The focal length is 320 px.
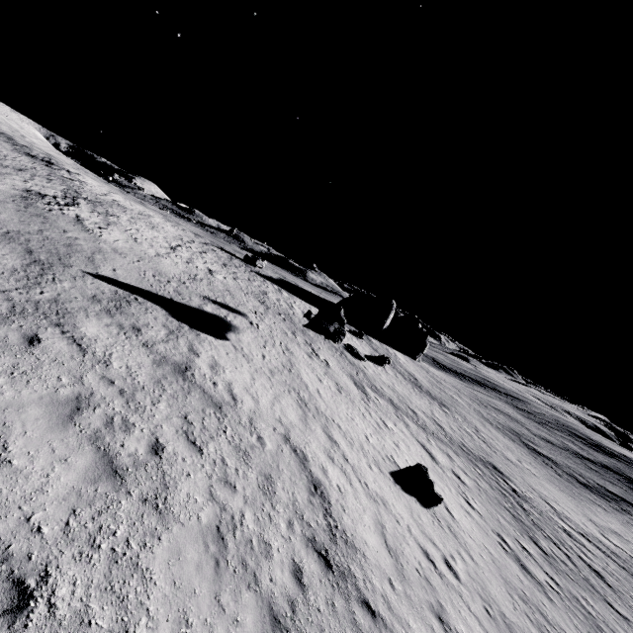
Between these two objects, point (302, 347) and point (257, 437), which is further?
point (302, 347)

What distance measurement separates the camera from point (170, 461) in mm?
7320

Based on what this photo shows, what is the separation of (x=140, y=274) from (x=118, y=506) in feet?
42.1

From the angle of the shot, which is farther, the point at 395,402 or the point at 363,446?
the point at 395,402

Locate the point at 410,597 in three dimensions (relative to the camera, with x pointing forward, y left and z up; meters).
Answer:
(8.41, -2.51, -7.48)

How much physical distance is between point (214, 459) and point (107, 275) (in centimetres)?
1007

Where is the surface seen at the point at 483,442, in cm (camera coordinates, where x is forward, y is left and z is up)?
(3253, -1713, -1296)

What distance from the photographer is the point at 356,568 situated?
8133 millimetres

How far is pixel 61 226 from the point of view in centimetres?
1498

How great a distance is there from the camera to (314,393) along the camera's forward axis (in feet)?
54.1

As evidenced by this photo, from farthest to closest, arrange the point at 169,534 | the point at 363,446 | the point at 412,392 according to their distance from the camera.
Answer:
the point at 412,392
the point at 363,446
the point at 169,534

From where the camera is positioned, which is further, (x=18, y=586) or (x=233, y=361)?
(x=233, y=361)

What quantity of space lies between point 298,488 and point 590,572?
20110mm

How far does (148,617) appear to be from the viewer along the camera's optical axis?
4.73 meters

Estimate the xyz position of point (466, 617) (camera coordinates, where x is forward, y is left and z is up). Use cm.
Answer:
(905, -428, -861)

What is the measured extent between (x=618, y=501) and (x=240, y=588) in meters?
50.2

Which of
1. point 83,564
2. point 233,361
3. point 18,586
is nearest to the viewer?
point 18,586

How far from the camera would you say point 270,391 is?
44.5ft

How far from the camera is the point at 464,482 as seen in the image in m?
19.1

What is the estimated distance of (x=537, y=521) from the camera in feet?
66.5

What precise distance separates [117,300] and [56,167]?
2125 cm

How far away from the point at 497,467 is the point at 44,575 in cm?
3090

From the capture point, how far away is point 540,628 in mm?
10758
